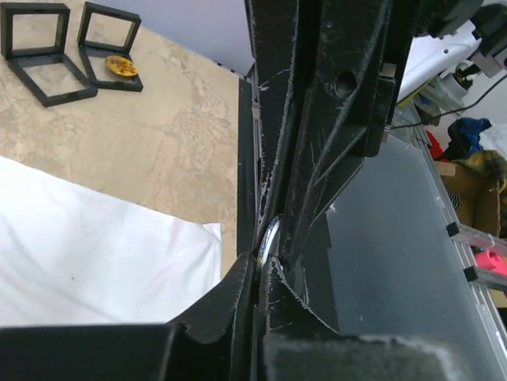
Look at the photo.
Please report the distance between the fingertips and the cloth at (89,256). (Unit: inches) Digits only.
10.1
